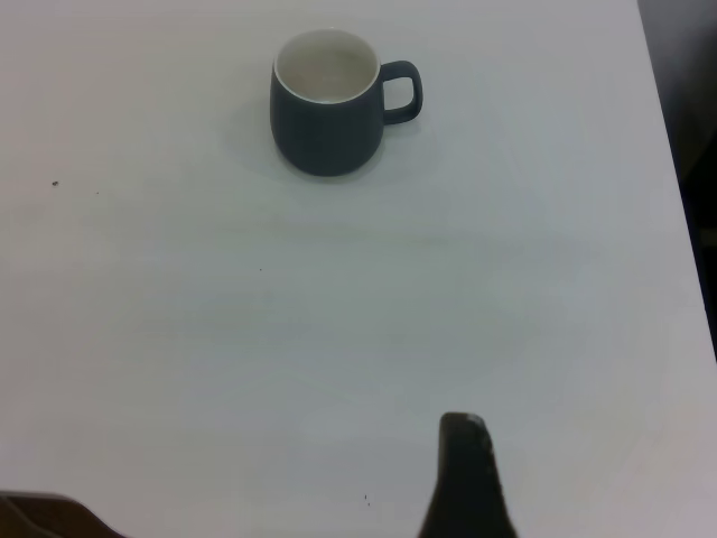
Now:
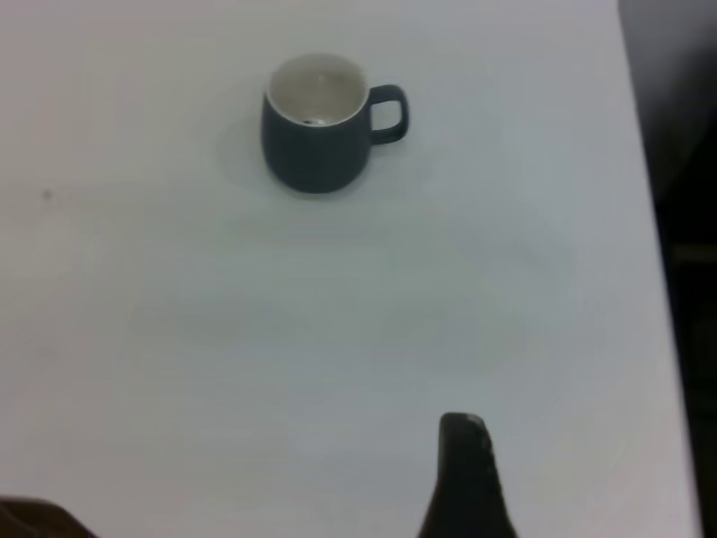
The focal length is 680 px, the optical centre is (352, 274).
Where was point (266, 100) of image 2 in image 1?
[274, 77]
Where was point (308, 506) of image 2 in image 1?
[327, 496]
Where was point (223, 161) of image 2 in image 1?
[231, 146]
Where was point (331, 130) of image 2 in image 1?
[341, 108]
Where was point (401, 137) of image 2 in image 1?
[414, 116]
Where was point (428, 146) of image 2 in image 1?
[442, 125]
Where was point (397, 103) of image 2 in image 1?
[409, 80]
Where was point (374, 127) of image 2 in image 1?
[387, 105]
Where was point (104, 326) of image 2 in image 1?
[112, 316]
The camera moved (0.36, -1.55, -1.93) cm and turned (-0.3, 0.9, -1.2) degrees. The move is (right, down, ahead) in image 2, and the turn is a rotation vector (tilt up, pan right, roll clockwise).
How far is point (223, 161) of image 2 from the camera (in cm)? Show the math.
In image 1: (231, 146)
Lens distortion: small
Without the rotation = (231, 146) rotated by (0.3, -0.9, 1.2) degrees = (223, 139)
Parallax in y = 139 - 161 = -22 px
Pixels from centre = 139 - 274 = -135 px
Depth = (focal length * move down - pixels from centre * move ahead) / parallax = (680 * (-1.55) - (-135) * (-1.93)) / (-22) = (-1054 - 260.55) / (-22) = -1314.55 / (-22) = 59.8 cm
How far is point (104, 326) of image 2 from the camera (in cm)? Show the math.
In image 1: (112, 316)
Lens distortion: small
Without the rotation = (112, 316) rotated by (0.3, -0.9, 1.2) degrees = (99, 307)
Parallax in y = 307 - 326 = -19 px
Pixels from centre = 307 - 274 = 33 px
Depth = (focal length * move down - pixels from centre * move ahead) / parallax = (680 * (-1.55) - 33 * (-1.93)) / (-19) = (-1054 - (-63.69)) / (-19) = -990.31 / (-19) = 52.1 cm
